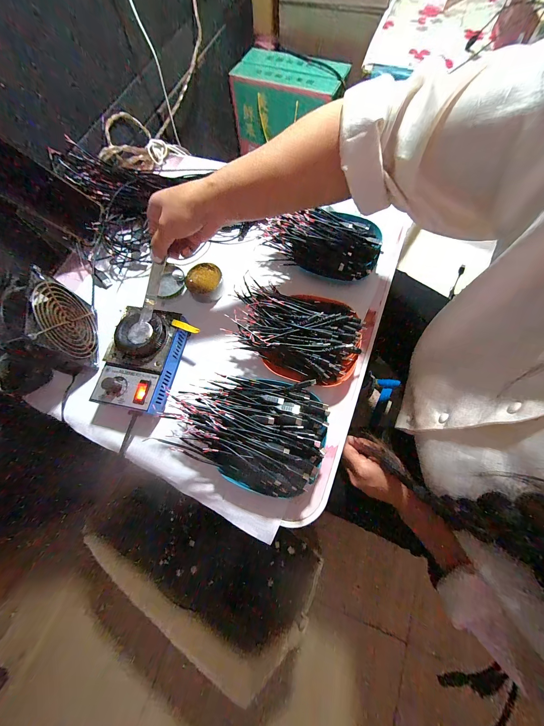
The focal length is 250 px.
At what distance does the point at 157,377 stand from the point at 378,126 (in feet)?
1.229

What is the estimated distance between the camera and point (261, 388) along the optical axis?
0.334m

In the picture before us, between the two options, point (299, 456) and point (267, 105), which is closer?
point (299, 456)

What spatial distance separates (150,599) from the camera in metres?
0.492

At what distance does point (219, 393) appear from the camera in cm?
32.9

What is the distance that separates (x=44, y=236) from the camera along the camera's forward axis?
0.411m

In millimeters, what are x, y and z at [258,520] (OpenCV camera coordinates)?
(-16, 198, 312)

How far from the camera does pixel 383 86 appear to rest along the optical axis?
24.6cm

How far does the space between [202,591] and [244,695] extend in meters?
0.164

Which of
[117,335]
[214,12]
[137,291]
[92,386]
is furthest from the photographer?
[214,12]

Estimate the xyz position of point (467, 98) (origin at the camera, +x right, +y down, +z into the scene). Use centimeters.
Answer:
(15.7, -21.2, 20.0)

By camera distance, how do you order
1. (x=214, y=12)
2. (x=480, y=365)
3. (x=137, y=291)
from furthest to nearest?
1. (x=214, y=12)
2. (x=137, y=291)
3. (x=480, y=365)

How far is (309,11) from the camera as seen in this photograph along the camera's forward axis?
68.9 centimetres

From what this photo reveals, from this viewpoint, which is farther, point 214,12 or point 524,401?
point 214,12

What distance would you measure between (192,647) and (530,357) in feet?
2.138

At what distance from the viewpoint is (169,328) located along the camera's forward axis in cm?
36.5

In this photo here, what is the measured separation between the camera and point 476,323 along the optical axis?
0.802 feet

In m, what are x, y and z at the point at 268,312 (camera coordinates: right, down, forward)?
(-0.005, -0.074, 0.362)

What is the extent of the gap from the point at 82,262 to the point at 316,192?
0.434 m

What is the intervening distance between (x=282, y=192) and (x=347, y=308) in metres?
0.175

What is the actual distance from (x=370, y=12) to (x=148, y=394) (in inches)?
44.81

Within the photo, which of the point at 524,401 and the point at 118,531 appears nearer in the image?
the point at 524,401

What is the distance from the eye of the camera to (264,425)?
12.07 inches
